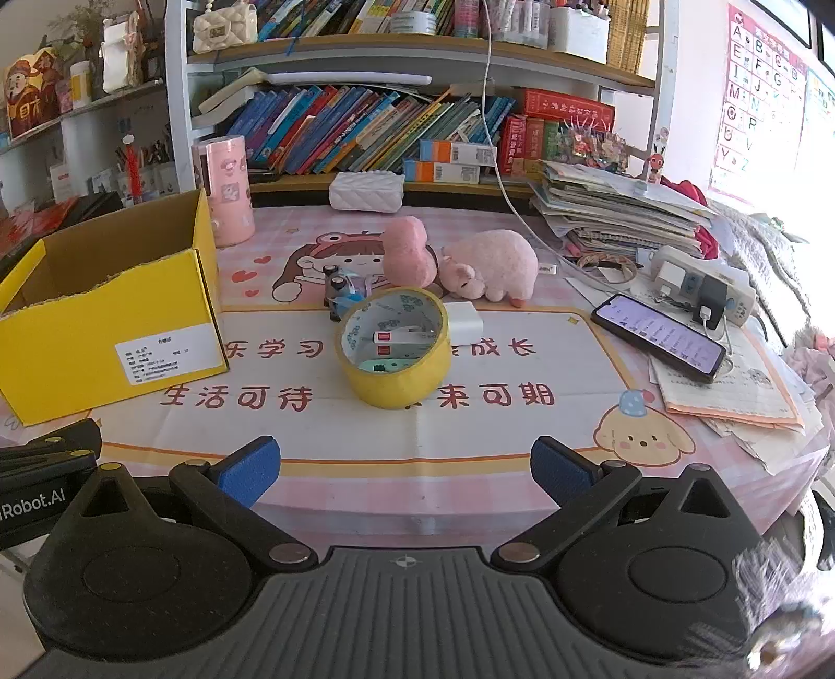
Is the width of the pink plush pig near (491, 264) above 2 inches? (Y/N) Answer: Y
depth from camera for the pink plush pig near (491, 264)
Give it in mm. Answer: Close to 379 millimetres.
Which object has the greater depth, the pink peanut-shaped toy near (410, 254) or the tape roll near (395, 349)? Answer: The pink peanut-shaped toy lies farther out.
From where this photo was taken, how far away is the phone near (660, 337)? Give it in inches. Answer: 13.8 inches.
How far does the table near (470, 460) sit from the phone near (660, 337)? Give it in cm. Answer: 26.2 centimetres or so.
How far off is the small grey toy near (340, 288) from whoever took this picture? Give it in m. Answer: Looks like 0.358 metres.
